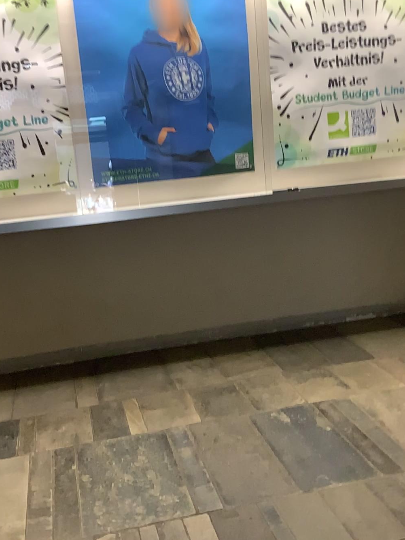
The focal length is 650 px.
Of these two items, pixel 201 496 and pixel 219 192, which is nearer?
pixel 201 496

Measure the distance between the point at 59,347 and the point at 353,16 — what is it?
228 cm

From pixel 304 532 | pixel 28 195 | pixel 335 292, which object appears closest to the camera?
pixel 304 532

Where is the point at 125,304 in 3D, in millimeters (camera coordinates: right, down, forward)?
(-400, 182, 3384)

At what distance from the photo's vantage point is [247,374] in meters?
3.03

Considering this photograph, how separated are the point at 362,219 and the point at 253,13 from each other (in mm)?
1254

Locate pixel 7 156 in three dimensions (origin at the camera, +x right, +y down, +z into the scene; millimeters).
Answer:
(-927, -540, 3036)

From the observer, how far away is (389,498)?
2.01 metres

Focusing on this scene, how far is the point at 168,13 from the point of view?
307 centimetres

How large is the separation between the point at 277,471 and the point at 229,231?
4.98 ft

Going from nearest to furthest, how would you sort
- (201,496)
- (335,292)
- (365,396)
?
(201,496)
(365,396)
(335,292)

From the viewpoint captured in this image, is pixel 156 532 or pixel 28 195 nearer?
pixel 156 532

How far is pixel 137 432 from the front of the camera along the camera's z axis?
2.57m

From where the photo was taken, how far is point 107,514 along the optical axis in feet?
6.69

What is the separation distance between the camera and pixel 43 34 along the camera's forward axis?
2.97 m

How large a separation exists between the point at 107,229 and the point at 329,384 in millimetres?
1316

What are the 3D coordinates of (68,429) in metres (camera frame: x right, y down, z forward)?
(-0.54, 0.64, 2.62)

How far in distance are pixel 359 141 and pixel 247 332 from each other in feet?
3.90

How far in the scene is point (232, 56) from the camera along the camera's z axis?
3186 millimetres

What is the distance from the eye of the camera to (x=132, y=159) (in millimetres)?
3183

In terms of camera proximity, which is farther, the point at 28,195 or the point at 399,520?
the point at 28,195

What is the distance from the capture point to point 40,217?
3080mm

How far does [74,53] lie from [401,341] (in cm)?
214
